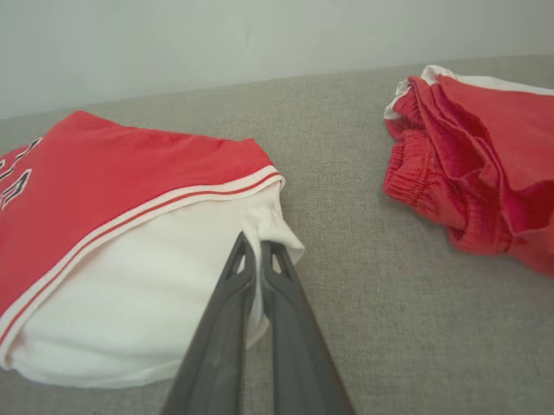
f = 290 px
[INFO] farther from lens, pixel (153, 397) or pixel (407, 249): Pixel (407, 249)
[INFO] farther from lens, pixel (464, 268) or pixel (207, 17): Pixel (207, 17)
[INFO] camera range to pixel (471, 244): 14.4 centimeters
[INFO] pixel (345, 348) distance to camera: 14.0 centimeters
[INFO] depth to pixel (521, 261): 15.1 centimeters
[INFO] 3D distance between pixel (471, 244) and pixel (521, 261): 3.6 centimeters
